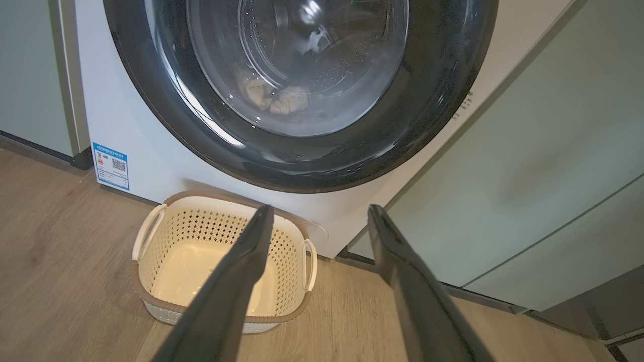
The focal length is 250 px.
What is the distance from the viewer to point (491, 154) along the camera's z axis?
1.415 ft

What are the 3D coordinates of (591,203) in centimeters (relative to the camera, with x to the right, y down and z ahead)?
(58.8, 6.0, 50.7)

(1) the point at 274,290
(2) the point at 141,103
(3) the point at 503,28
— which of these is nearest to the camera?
(3) the point at 503,28

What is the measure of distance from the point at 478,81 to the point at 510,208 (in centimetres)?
32.5

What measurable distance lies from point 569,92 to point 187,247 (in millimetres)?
760

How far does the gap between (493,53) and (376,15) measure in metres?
0.166

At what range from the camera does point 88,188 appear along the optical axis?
22.20 inches

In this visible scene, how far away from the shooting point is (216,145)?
0.415 m

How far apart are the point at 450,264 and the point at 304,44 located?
658mm

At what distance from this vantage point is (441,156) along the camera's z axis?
0.440 meters

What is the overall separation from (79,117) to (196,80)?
0.912 feet

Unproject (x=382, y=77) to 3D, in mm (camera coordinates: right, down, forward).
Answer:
(89, -144, 358)

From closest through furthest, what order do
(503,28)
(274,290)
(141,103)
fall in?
(503,28)
(141,103)
(274,290)

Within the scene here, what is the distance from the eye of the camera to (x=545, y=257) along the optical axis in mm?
642

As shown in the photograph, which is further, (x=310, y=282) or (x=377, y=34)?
(x=310, y=282)

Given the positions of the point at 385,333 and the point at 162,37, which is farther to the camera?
the point at 385,333

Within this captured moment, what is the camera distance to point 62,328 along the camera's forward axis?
0.377m

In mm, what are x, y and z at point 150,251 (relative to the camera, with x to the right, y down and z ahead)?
(-299, 132, 429)

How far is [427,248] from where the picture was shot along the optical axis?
24.80 inches

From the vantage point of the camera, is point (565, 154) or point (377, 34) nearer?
point (377, 34)

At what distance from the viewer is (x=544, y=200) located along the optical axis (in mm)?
505

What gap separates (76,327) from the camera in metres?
0.387

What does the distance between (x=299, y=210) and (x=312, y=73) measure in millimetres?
297
